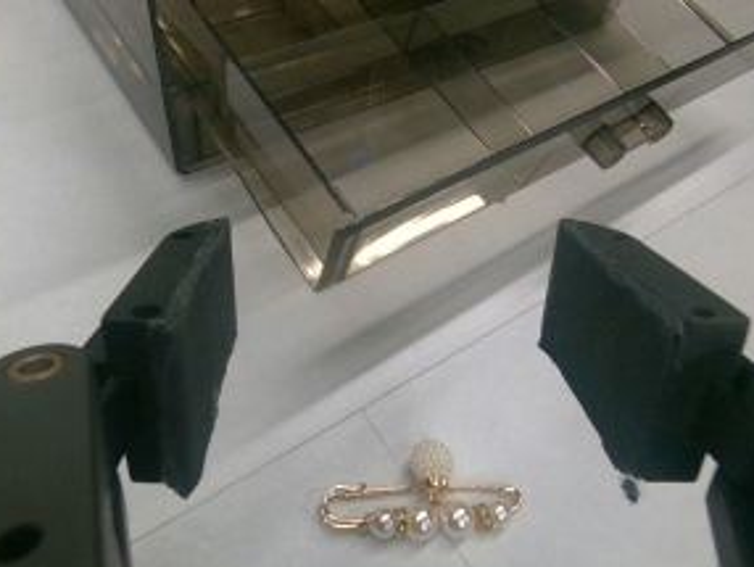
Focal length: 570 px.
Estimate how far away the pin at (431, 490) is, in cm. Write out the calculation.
True span ~ 5.4 cm
Edge pixels: (328, 490), (518, 490)
Apparent span = 518 - 328 = 190 px
Depth = focal length * true span / apparent span = 570 * 5.4 / 190 = 16.2 cm
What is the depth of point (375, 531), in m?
0.147
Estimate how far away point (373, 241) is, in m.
0.142
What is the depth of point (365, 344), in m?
0.180
